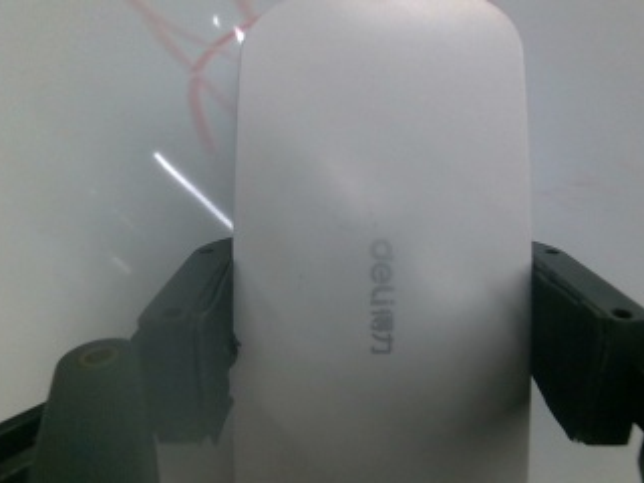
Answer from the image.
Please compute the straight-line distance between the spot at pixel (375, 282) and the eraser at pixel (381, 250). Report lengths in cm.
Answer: I get 0.6 cm.
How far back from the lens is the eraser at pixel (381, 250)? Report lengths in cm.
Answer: Looks like 8.6 cm.
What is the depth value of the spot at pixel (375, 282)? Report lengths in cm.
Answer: 8.6 cm from the camera.
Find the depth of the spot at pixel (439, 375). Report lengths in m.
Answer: Close to 0.085 m.
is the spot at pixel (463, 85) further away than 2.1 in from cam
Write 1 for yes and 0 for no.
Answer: 1
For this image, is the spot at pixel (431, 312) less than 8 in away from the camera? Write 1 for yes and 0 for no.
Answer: 1
